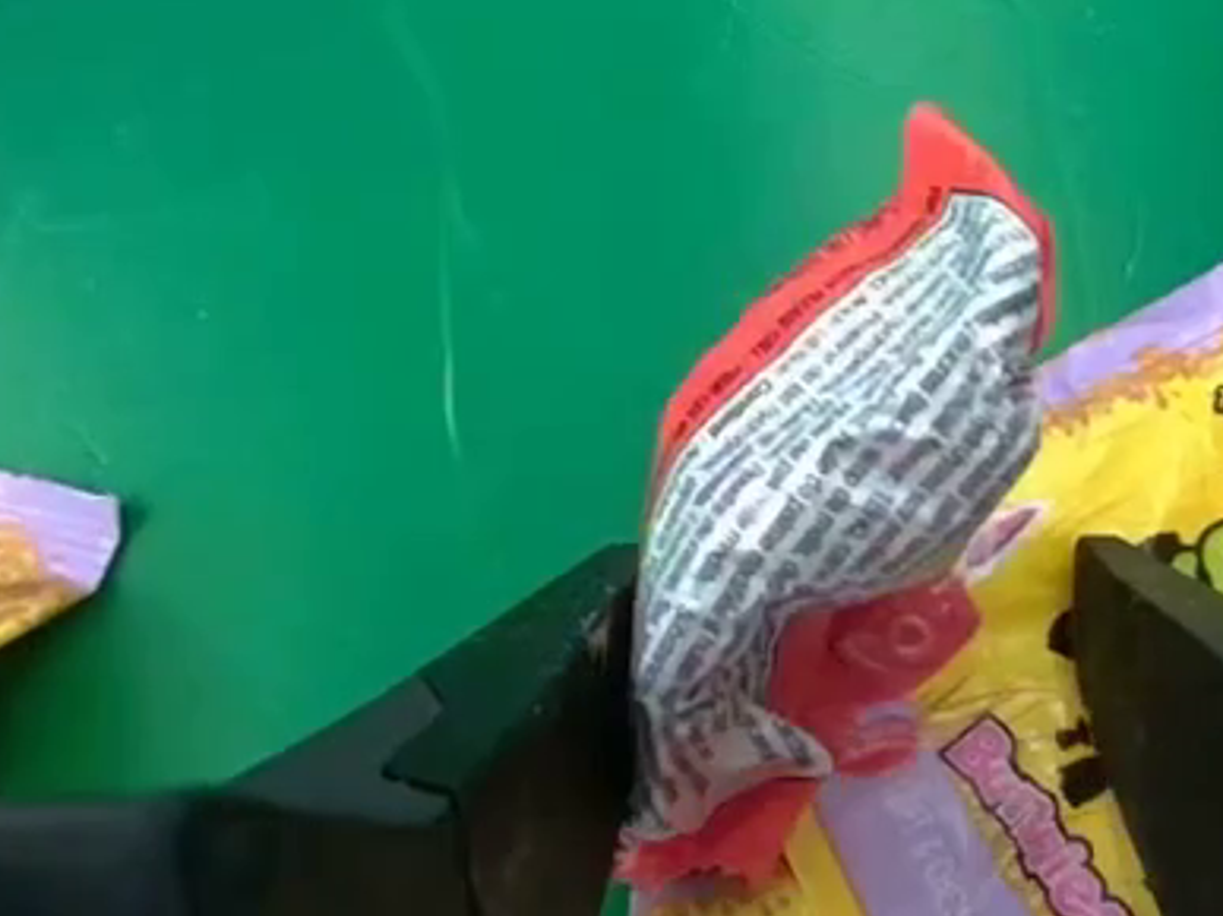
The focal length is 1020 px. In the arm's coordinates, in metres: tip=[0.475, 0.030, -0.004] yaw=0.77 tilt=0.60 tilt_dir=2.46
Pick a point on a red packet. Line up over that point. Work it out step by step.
Red packet: pixel (674, 661)
Spot straight below the gripper: (858, 605)
Gap right in the image ≈ -0.015 m
Gap up in the image ≈ -0.006 m
Image right, in the arm's axes = (cos(yaw), sin(yaw)) = (cos(0.77), sin(0.77)) = (0.718, 0.696)
Image up, in the arm's axes = (-sin(yaw), cos(yaw)) = (-0.696, 0.718)
Move = gap right × image right + gap up × image up = -0.015 × (0.718, 0.696) + (-0.006) × (-0.696, 0.718) = (-0.007, -0.015) m
Goal = tip + move = (0.475, 0.030) + (-0.007, -0.015) = (0.468, 0.015) m
Length of the move = √((-0.007)² + (-0.015)²) = 0.017 m
Lined up to begin with (within 0.02 m)? 0.017 < 0.02, so yes
